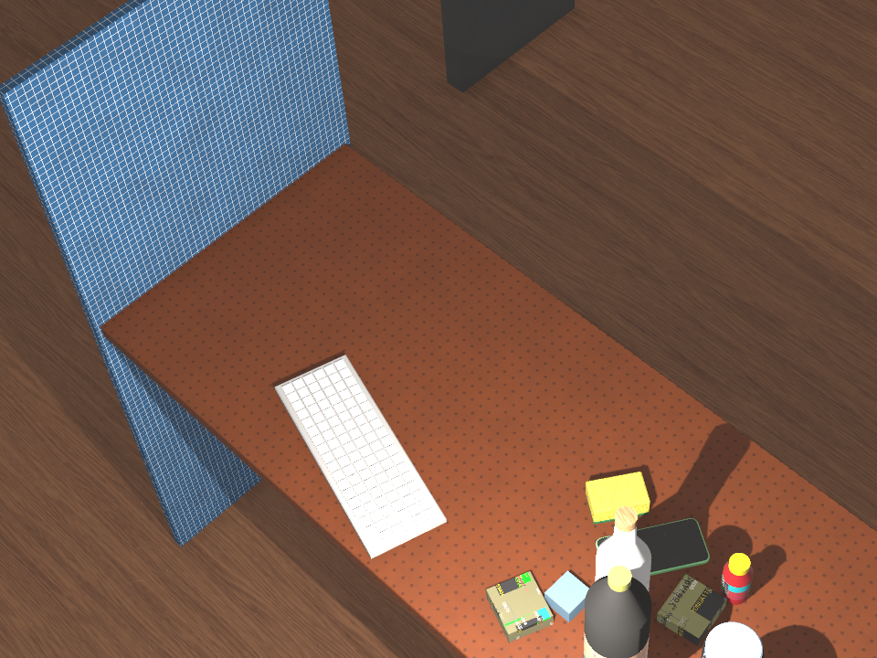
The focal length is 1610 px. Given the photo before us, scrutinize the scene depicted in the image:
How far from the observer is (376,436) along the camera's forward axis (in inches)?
101.17

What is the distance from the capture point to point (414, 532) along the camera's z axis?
8.077 feet

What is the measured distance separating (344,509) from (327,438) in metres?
0.133

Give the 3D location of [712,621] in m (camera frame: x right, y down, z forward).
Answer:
(0.397, 0.425, 2.340)

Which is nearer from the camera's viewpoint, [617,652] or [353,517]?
[617,652]

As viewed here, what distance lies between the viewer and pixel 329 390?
2.624 m

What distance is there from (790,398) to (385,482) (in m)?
1.285

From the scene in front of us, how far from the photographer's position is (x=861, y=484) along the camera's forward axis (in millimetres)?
3347

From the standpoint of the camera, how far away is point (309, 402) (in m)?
2.613

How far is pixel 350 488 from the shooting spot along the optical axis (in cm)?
251.2

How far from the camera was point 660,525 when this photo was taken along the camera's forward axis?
2.450 meters

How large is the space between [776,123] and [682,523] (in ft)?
5.818

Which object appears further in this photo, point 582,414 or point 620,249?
point 620,249

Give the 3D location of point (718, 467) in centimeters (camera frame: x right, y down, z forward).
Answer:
(43.6, 21.5, 251.2)

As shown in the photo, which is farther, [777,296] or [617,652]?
[777,296]

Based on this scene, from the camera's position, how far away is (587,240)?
3.781 metres

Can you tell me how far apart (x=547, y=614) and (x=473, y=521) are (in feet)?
0.682

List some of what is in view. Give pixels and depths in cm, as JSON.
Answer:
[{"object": "bottle", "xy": [736, 579], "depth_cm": 231.7}]
